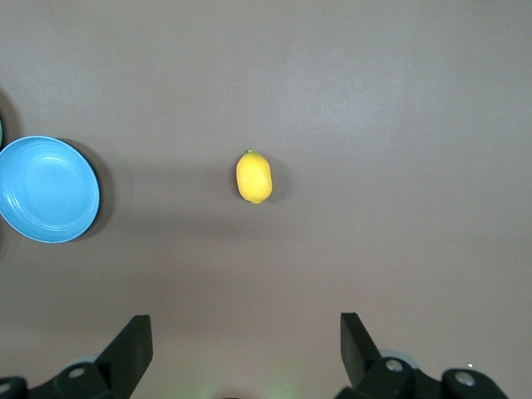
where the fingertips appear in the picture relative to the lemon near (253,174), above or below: below
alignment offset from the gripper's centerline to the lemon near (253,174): left: 9 mm, up: 59 mm
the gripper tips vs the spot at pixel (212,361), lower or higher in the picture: higher
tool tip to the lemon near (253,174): 385 mm
